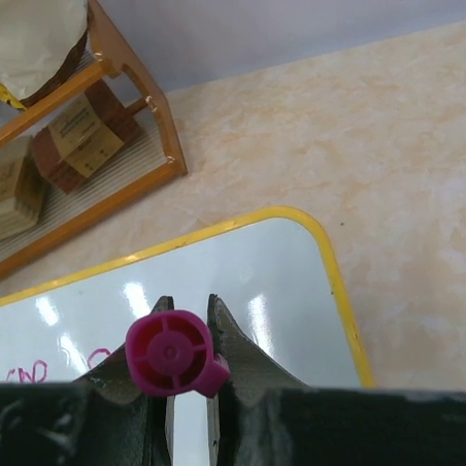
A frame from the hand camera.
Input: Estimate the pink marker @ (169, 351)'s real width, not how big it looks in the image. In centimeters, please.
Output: 1.6 cm
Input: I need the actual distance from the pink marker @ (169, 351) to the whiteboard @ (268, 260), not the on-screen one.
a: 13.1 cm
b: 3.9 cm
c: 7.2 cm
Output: a
